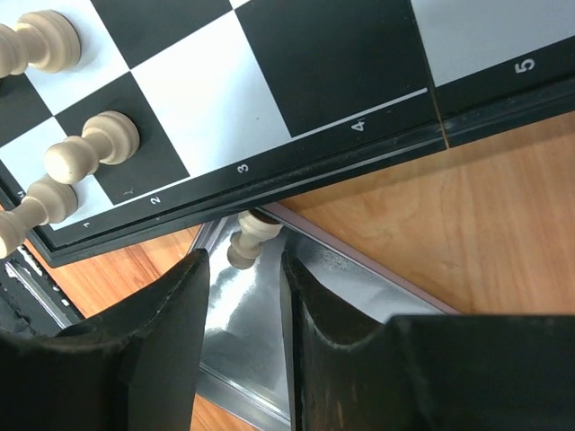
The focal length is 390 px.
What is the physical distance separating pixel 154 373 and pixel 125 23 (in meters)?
0.088

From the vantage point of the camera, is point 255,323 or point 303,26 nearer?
point 303,26

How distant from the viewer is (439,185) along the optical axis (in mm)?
126

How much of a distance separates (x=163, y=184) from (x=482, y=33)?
96mm

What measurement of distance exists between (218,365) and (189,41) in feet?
0.520

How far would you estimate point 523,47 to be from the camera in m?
0.085

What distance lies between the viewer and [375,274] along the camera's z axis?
0.145 meters

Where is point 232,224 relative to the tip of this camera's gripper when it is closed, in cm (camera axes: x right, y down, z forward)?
(-0.4, -1.4, 0.0)

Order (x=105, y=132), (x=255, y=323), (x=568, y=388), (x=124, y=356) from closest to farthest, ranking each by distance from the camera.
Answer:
(x=568, y=388) → (x=124, y=356) → (x=105, y=132) → (x=255, y=323)

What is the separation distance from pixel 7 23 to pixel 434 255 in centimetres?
15.5

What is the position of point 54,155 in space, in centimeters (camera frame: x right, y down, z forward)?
(-6.0, -1.5, 9.4)

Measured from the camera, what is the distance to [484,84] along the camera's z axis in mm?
90

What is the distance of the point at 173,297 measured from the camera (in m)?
0.093

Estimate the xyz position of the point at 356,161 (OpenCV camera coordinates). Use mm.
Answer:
(18, -14, 104)

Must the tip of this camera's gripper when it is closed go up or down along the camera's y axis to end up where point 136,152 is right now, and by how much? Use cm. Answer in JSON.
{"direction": "up", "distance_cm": 3.7}

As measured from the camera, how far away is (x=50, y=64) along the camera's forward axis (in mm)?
100

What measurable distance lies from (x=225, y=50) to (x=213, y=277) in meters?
0.100

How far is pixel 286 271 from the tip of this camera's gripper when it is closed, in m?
0.035

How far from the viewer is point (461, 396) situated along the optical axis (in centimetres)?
3.1

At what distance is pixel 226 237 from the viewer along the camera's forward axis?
153mm

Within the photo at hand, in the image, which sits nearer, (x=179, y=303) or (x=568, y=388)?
(x=568, y=388)

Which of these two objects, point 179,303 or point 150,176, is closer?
point 179,303

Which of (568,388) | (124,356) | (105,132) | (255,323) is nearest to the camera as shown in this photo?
(568,388)

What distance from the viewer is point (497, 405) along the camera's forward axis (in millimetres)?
31

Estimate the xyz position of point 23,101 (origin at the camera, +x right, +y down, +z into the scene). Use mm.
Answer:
(-86, -37, 119)

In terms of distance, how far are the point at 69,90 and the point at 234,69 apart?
5.5cm

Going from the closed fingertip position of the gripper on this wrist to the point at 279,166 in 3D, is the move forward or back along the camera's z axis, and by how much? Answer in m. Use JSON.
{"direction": "back", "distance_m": 0.037}
